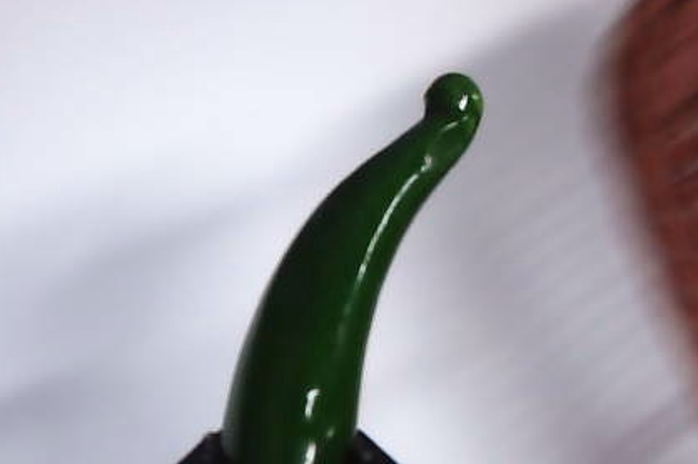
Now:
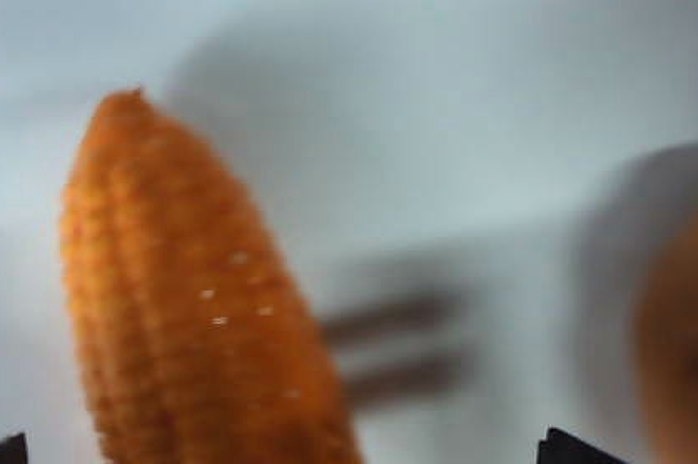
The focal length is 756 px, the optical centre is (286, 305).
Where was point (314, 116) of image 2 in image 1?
out of view
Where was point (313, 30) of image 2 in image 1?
out of view
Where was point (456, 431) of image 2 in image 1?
out of view
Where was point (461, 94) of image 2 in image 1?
out of view
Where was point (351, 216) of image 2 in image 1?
out of view
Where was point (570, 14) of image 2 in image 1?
out of view
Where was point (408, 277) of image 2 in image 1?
out of view
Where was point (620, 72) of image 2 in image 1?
out of view
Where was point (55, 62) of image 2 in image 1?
out of view
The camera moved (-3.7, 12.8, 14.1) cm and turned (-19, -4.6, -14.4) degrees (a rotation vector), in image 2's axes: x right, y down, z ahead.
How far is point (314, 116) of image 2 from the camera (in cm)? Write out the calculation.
Same point in image 1: out of view, so can't triangulate
Estimated depth ≈ 16.2 cm
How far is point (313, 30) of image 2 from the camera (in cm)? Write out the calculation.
Same point in image 1: out of view, so can't triangulate
Estimated depth ≈ 16.1 cm
